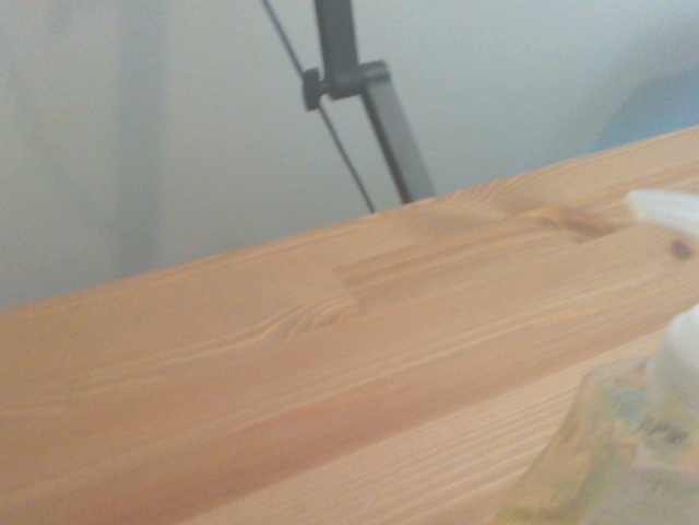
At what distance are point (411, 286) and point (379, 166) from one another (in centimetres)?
46.0

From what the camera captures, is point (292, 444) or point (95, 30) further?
point (95, 30)

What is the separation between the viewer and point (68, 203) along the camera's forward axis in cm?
68.4

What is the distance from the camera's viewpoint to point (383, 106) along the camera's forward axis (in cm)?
54.1

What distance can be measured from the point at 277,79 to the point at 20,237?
31.3 centimetres

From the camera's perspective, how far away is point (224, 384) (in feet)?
1.134

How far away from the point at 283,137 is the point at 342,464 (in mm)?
502

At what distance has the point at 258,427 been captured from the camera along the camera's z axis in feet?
1.074

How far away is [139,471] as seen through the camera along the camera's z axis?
0.307 metres

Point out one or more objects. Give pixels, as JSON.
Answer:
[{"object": "sanitizer", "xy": [628, 443]}]

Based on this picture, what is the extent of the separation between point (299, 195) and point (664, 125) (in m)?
0.618

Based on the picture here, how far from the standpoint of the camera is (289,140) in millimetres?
753

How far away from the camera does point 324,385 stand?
0.347 meters

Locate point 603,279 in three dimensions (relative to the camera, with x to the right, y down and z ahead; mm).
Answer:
(163, 6, 421)

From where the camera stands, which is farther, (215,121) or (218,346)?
(215,121)

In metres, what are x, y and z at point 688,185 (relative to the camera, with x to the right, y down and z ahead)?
(0.259, -0.064, 0.505)

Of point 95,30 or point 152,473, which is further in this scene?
point 95,30

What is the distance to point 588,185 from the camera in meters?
0.497
